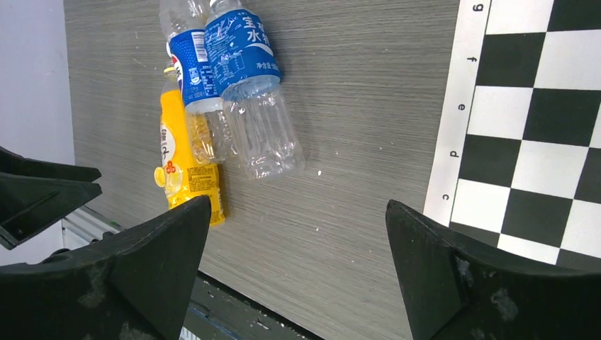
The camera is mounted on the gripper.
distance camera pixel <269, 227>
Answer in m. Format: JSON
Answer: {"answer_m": 0.370}
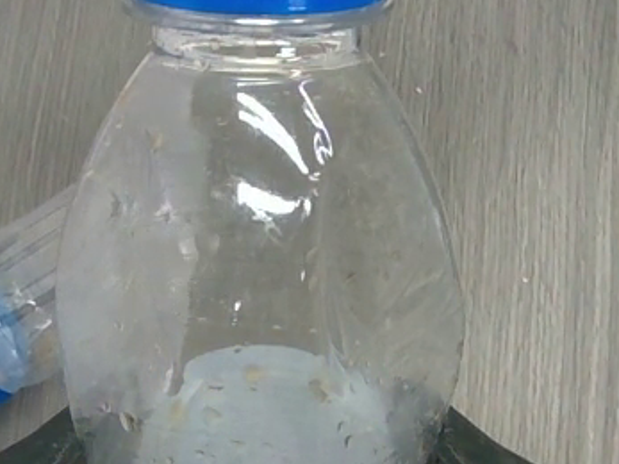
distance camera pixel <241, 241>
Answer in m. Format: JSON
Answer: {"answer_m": 0.083}
